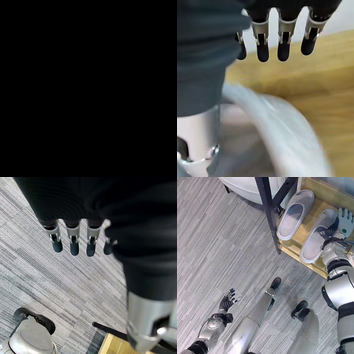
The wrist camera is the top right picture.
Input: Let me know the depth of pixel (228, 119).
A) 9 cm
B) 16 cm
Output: B)
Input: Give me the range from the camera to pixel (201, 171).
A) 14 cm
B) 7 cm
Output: B)
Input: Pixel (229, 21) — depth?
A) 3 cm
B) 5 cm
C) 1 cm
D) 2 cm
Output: B)
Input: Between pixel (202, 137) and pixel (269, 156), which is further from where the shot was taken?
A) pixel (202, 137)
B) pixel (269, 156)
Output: B)
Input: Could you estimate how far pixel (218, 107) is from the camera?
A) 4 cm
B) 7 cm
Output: B)
